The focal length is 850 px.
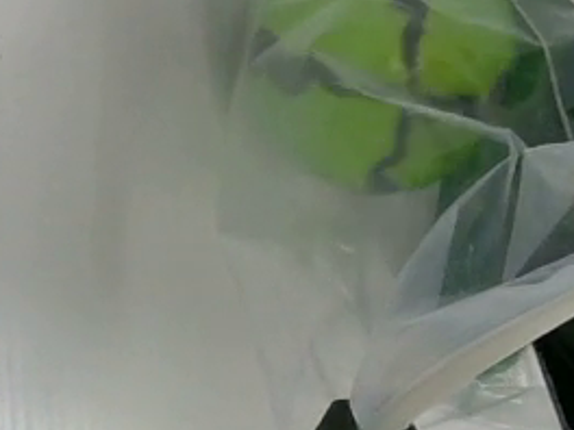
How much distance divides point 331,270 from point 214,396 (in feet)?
0.199

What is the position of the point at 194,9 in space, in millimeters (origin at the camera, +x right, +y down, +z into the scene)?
(-28, -64, 278)

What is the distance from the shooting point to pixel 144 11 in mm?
268

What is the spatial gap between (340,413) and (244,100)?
0.169 meters

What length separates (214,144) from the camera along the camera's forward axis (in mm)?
283

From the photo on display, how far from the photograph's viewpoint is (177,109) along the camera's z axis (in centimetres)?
27.4

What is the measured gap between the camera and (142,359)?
0.268 m

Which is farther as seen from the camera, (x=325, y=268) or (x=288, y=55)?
(x=325, y=268)

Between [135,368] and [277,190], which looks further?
[277,190]

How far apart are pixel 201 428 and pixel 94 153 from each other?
96mm

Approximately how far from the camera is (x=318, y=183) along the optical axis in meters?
0.284

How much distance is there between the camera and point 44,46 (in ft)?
0.821

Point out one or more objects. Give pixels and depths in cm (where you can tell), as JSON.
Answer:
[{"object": "lime-green ball", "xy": [383, 53], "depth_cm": 25.8}, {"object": "dark green pods", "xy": [557, 33]}]

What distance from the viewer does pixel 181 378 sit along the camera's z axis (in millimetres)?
276

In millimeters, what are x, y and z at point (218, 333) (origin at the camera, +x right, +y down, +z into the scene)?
(-23, 40, 284)

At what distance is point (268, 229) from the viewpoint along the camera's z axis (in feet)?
0.956

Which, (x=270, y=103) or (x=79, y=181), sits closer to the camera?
(x=79, y=181)
